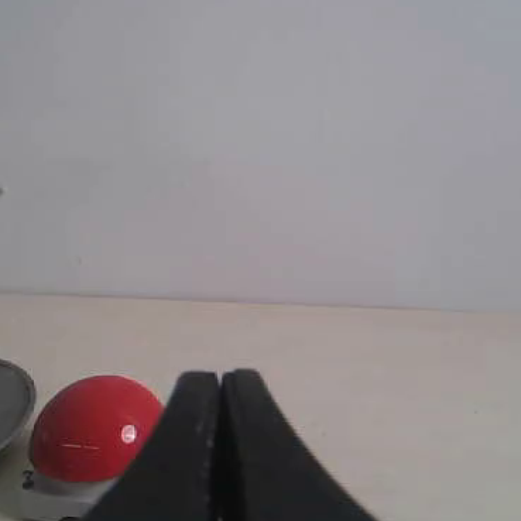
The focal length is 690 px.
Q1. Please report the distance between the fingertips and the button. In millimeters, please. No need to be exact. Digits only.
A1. 342

